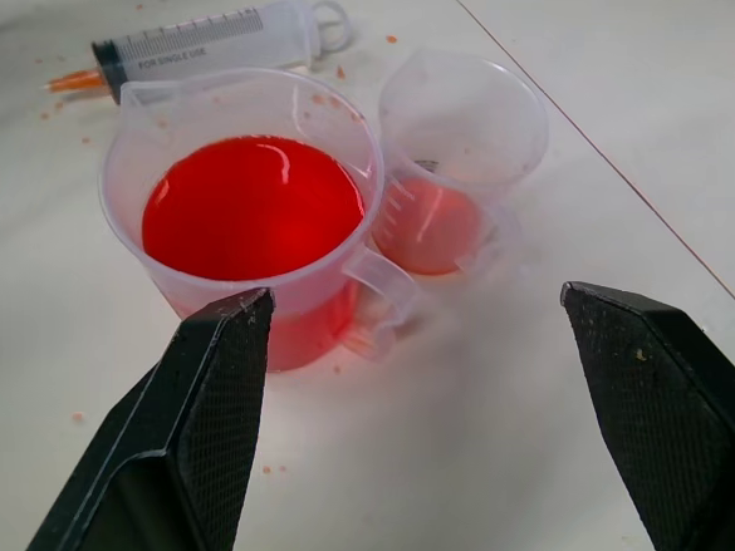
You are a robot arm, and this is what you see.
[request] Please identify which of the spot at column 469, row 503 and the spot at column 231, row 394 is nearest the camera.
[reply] the spot at column 231, row 394
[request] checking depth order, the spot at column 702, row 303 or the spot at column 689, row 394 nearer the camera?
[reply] the spot at column 689, row 394
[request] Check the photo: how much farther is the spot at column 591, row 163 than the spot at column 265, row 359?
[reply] approximately 22.5 cm
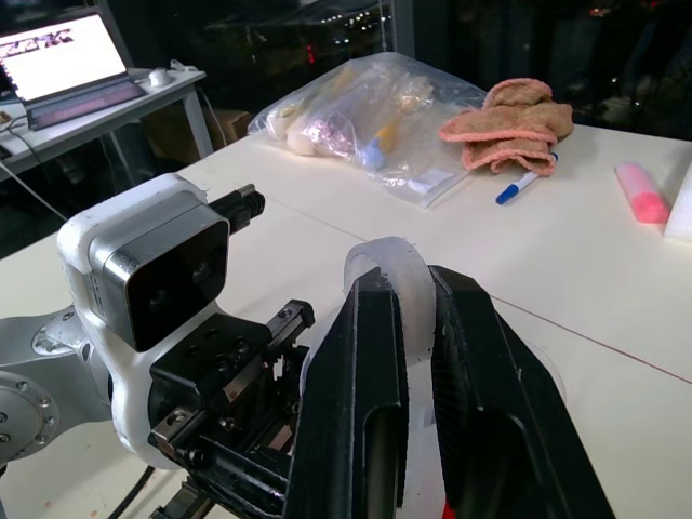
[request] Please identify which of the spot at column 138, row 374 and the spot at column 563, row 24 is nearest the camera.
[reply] the spot at column 138, row 374
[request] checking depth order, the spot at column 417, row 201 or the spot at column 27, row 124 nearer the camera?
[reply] the spot at column 417, row 201
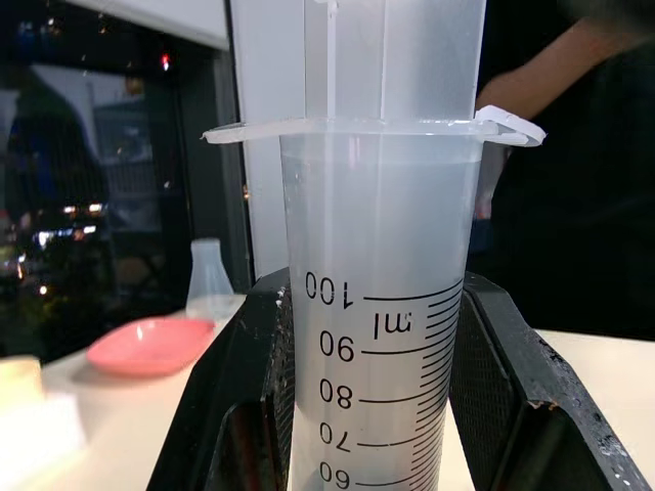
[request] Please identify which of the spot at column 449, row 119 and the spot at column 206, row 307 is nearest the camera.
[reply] the spot at column 449, row 119
